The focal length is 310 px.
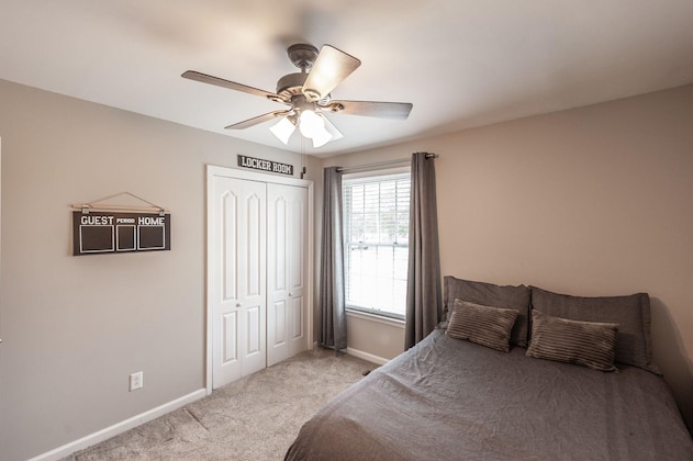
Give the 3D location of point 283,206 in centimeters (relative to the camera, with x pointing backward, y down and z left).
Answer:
(-364, -27, 73)

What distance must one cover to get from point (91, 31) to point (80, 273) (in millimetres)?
1600

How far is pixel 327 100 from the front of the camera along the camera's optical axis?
165 centimetres

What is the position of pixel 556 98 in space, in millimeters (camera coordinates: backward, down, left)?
(-2236, -947, -1500)

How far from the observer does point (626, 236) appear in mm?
2228

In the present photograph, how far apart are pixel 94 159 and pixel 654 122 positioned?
155 inches

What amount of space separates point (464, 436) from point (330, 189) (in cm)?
294

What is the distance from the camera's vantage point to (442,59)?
5.64 feet

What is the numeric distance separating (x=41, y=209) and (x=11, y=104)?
66cm

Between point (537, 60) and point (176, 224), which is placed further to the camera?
point (176, 224)

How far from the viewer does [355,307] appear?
12.4 ft

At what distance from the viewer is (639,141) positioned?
219 centimetres

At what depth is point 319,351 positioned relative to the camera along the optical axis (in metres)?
3.86

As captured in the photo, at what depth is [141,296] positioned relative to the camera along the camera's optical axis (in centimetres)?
250

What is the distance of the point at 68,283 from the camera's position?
2161 millimetres

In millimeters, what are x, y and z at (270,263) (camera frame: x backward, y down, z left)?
(-3519, 377, 853)

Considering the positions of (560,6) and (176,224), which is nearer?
(560,6)

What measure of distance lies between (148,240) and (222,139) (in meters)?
1.16

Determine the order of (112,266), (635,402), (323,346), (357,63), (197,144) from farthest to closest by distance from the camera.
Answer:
(323,346), (197,144), (112,266), (635,402), (357,63)

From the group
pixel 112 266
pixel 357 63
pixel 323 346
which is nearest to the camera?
pixel 357 63

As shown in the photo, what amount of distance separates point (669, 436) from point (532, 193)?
69.4 inches

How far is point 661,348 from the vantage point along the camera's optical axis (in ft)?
6.91
